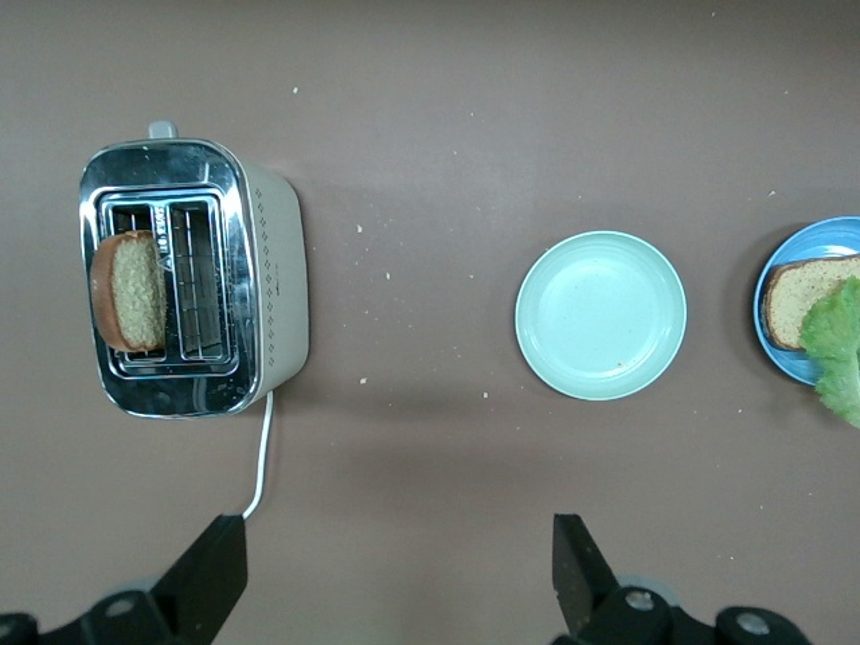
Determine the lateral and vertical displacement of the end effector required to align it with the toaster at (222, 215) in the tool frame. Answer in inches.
6.8 left, 5.3 up
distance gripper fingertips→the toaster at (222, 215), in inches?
14.5
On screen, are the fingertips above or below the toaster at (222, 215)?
below
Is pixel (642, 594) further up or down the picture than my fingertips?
down
